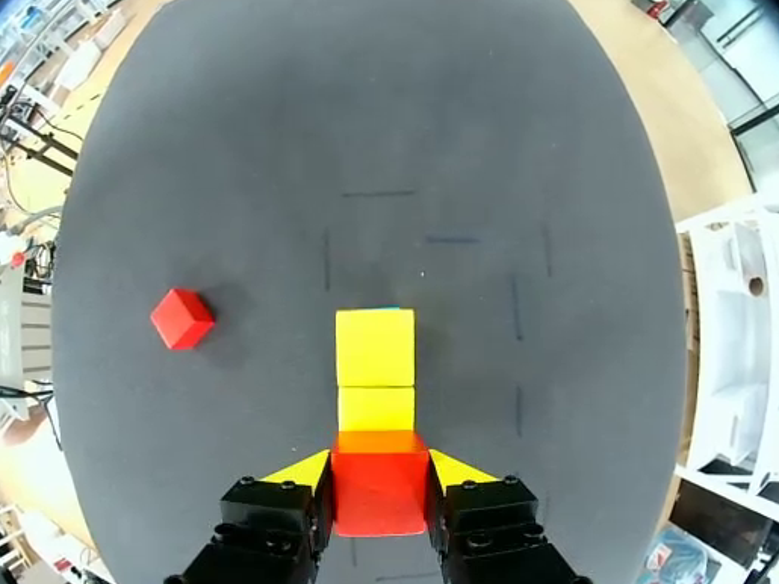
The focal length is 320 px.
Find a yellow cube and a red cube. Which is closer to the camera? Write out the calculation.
Yellow cube: at (375, 338), depth ≈ 12.2 cm
Red cube: at (180, 318), depth ≈ 17.6 cm
Depths: 12.2 < 17.6
Closer: yellow cube
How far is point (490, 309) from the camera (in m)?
0.21
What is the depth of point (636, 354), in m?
0.22
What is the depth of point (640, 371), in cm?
22.0
